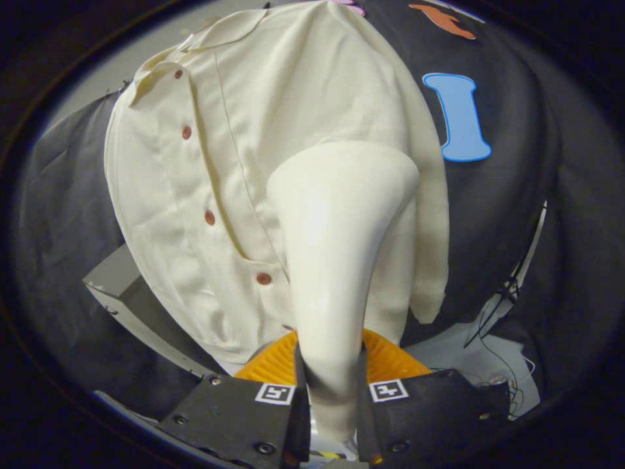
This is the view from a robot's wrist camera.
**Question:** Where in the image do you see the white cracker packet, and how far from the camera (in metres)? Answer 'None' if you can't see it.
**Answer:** None

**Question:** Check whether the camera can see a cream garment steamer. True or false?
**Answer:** true

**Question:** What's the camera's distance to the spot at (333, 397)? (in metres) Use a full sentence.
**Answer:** In camera coordinates, the spot at (333, 397) has a depth of 0.085 meters.

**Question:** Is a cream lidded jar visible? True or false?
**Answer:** false

